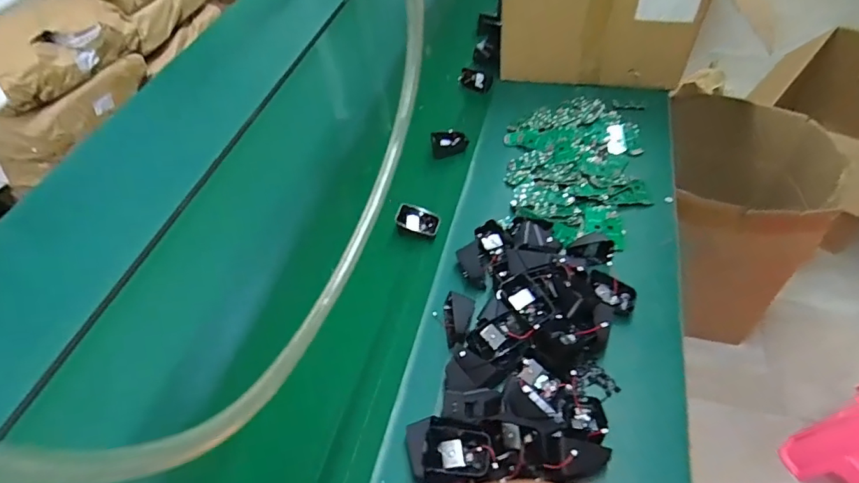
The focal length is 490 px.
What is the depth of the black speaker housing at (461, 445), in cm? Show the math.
Endpoints: (422, 455), (492, 455)
Physical size: about 7.3 cm
Size in pixels = 492 - 422 = 70 px
Depth = focal length * physical size / size in pixels = 490 * 7.3 / 70 = 51.1 cm
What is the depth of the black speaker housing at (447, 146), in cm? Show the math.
Endpoints: (431, 143), (468, 143)
Physical size: about 7.1 cm
Size in pixels = 468 - 431 = 37 px
Depth = focal length * physical size / size in pixels = 490 * 7.1 / 37 = 94.0 cm
